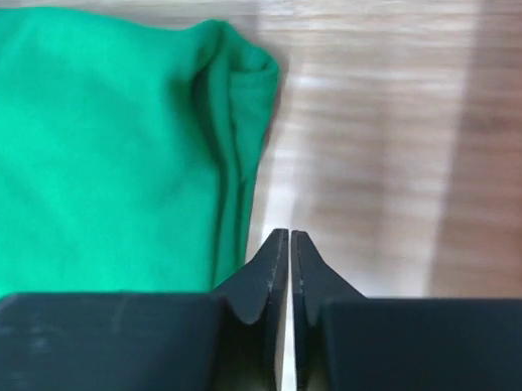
How far laterally do the gripper fingers have to travel to be aligned with the green cloth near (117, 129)? In cm, please. Roughly is fine.
Left: 7 cm

